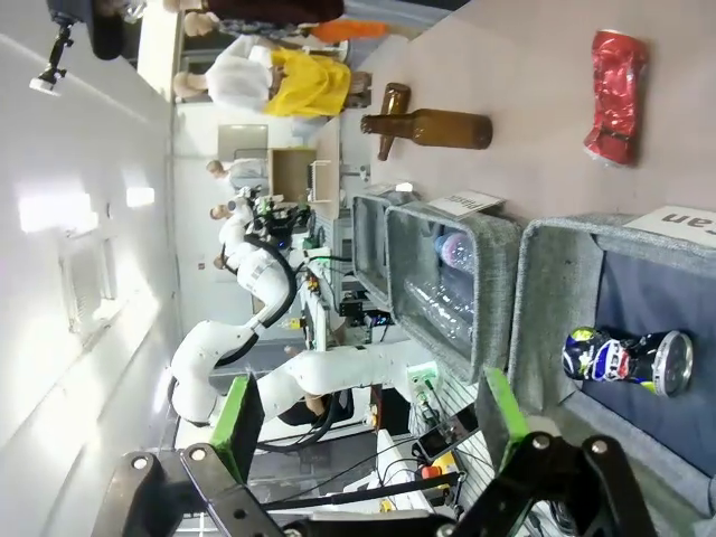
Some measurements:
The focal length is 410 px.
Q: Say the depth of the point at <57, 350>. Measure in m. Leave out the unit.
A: 2.140
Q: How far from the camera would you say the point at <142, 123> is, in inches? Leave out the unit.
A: 154.0
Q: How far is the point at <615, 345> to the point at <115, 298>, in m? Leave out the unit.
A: 3.734
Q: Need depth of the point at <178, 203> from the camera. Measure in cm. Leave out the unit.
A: 477.3
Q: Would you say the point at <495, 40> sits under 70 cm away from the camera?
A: yes
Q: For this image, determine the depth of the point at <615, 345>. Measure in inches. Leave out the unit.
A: 11.9
